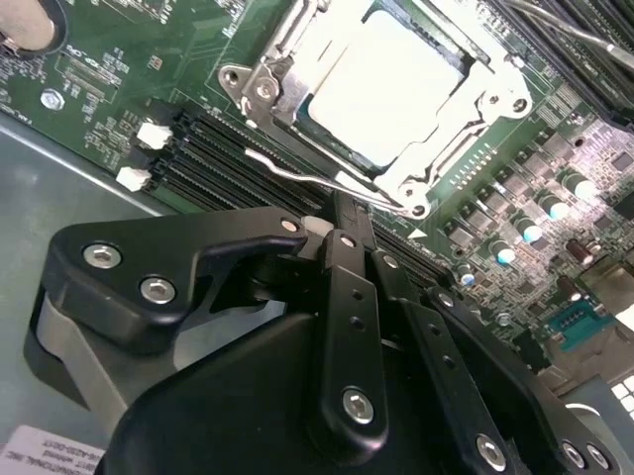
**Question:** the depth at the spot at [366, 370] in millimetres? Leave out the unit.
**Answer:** 71

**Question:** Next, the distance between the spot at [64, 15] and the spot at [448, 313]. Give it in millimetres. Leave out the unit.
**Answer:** 162

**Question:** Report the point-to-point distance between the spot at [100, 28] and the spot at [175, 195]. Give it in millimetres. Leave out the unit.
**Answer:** 67

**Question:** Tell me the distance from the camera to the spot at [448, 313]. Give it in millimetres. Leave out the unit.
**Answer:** 111

